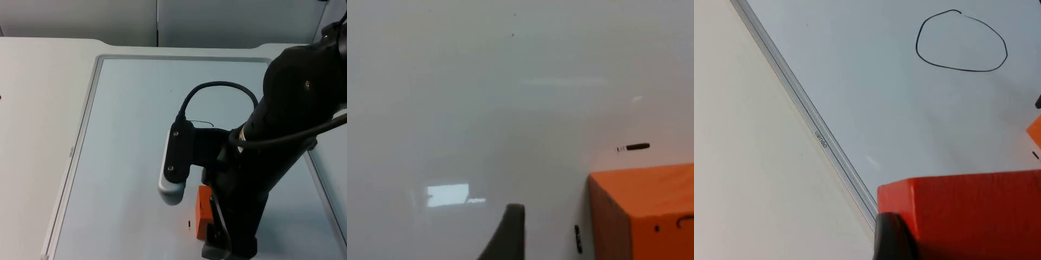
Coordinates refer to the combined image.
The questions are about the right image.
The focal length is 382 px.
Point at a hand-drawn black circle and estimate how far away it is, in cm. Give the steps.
Location: (962, 40)
Endpoints: (918, 32), (1007, 50)
Size in pixels = √((1007 - 918)² + (50 - 32)²) = 91 px
Real size ≈ 10.8 cm
Distance = focal length · real size / size in pixels = 382 · 10.8 / 91 = 45.3 cm
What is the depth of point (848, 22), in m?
0.489
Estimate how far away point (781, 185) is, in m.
0.401
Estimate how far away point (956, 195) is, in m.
0.109
